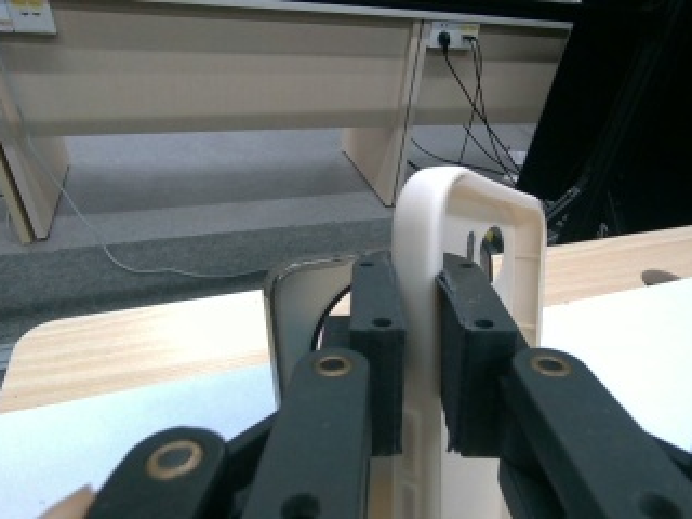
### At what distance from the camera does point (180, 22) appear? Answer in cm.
Estimated at 129.5 cm.

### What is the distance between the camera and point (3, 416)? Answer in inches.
I'd say 10.5 in.

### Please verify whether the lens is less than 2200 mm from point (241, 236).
Yes

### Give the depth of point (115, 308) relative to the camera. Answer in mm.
Estimated at 1320 mm.

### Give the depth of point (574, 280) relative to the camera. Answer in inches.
I'd estimate 17.3 in.

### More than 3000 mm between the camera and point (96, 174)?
No

